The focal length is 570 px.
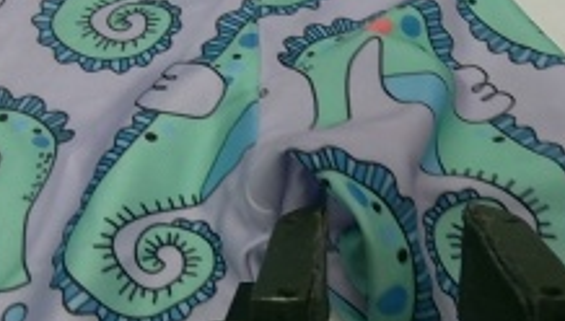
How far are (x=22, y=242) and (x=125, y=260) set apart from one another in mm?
25

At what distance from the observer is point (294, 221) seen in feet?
0.31

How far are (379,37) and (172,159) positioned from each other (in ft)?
0.20

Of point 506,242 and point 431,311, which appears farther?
point 431,311

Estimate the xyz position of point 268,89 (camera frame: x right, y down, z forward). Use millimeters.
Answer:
(-3, -18, 152)

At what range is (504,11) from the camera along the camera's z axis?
0.17 meters

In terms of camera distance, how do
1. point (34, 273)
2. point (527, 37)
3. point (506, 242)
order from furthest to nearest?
point (527, 37) > point (34, 273) > point (506, 242)

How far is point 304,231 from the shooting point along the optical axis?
91 millimetres

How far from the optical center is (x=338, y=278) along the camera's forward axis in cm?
10.4

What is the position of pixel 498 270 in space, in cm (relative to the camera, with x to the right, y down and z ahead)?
(3.0, 1.5, 7.5)

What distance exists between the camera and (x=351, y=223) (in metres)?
0.11

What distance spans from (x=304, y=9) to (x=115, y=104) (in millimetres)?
64

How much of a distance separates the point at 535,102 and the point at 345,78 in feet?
0.17

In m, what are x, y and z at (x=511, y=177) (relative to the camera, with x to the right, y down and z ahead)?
(0.055, 0.004, 0.131)

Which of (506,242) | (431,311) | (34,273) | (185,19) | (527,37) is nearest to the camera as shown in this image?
(506,242)

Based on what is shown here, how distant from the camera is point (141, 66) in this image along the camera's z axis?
0.552ft

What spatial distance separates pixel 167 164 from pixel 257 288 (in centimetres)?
7.8

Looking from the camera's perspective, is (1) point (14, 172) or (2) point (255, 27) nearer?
(1) point (14, 172)

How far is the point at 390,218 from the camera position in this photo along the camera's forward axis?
11.3 centimetres

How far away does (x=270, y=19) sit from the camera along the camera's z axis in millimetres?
177

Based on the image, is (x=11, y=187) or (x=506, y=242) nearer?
(x=506, y=242)

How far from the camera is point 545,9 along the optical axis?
0.620 ft

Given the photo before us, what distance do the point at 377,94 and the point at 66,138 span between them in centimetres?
8.1
